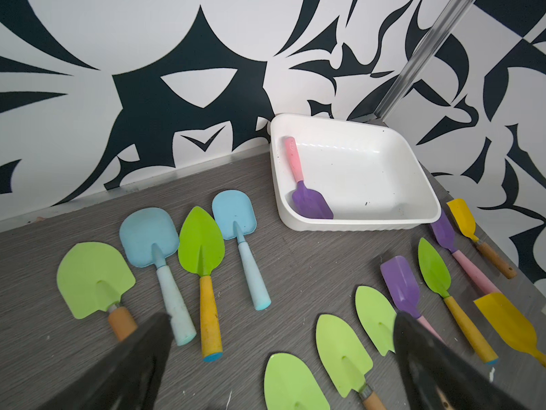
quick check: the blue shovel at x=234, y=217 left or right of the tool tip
Left.
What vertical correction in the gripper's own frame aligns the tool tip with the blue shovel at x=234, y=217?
The up/down offset of the blue shovel at x=234, y=217 from the tool axis, in the gripper frame, is 126 millimetres down.
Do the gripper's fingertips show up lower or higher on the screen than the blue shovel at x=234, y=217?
The gripper's fingertips are lower in the frame.
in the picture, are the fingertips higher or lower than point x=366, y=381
The fingertips are higher in the picture.
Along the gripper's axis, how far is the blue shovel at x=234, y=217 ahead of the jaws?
That'd be 288 millimetres.
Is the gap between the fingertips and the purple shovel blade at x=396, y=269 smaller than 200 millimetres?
no
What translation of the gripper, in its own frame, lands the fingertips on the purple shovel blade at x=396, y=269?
Move 225 millimetres right, 220 millimetres down and 264 millimetres forward.
